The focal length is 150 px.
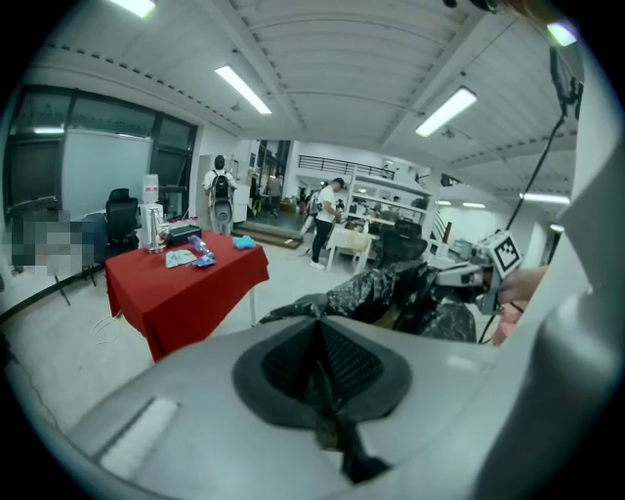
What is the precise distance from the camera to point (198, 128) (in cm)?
224.5

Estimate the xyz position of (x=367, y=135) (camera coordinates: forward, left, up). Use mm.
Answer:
(2884, -1261, 2605)

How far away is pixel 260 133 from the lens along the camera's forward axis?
10.682 ft

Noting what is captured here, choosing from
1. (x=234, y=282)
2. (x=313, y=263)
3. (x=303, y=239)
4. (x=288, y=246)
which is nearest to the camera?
(x=234, y=282)

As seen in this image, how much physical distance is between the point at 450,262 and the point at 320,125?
393.8 centimetres

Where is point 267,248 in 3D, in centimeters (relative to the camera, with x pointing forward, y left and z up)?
(308.3, 101.0, -6.2)

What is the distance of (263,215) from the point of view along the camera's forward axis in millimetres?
4930

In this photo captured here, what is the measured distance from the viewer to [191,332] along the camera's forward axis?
46.0cm

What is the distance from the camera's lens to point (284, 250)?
3161 mm

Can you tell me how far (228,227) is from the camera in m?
2.879

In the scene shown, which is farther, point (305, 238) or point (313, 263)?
point (305, 238)

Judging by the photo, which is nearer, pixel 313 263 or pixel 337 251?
pixel 313 263

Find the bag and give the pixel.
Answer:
(376, 290)

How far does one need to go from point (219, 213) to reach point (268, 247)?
4.030ft

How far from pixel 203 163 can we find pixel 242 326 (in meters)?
3.273

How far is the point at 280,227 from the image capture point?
4.089m

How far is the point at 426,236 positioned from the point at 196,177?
5.465 metres

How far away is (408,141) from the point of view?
258.6 cm
